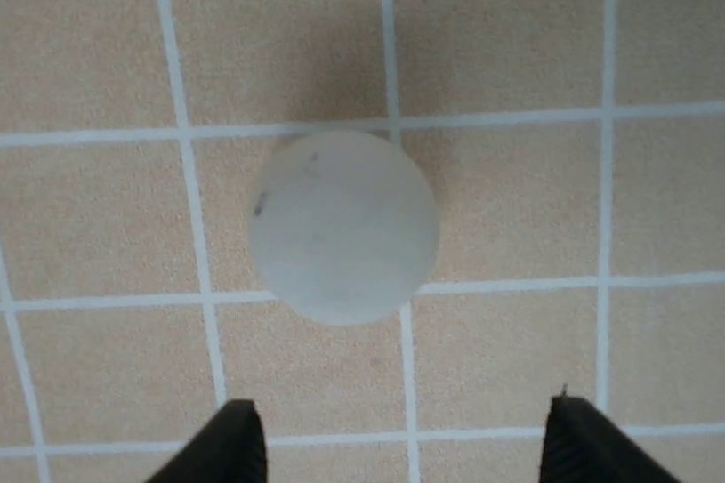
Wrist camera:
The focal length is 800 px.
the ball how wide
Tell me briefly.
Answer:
Just about 0.039 meters.
